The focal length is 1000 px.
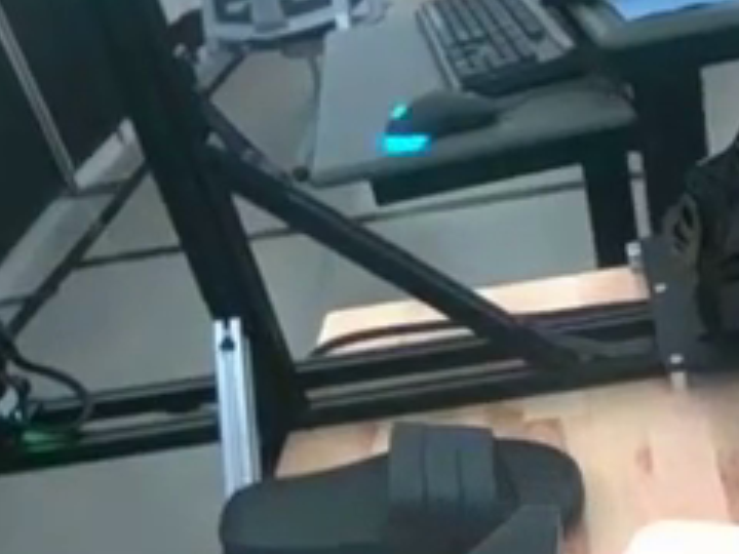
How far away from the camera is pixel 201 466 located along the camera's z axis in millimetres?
2463

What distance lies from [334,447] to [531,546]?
69.7cm

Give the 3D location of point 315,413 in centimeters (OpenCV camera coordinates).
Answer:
(-3.9, 11.0, 81.2)

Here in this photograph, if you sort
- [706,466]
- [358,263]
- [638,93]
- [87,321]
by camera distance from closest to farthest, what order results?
[706,466], [358,263], [638,93], [87,321]

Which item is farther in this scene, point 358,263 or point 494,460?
point 358,263

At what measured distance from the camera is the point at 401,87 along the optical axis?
130.4 cm

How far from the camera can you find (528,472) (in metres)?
0.647

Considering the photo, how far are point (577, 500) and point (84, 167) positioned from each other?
148.58 inches

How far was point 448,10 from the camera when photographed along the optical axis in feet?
4.912

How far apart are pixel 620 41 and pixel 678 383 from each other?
0.459 meters

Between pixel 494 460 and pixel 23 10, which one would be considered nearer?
pixel 494 460

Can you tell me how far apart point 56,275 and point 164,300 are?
1.734 ft

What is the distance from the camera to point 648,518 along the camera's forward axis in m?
0.612

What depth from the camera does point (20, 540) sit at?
2401 millimetres

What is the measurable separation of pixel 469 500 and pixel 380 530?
65 millimetres

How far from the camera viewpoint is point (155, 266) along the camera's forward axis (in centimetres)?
356.9

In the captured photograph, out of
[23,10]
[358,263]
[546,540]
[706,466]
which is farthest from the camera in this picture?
[23,10]

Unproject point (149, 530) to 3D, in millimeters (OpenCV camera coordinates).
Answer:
(-468, 562, 2294)

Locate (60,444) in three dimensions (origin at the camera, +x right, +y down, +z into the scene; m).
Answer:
(-0.244, 0.139, 0.870)

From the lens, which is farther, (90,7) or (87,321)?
(87,321)

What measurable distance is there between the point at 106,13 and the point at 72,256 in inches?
124.39

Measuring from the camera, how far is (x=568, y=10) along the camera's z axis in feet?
3.965

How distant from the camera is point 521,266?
9.131 feet
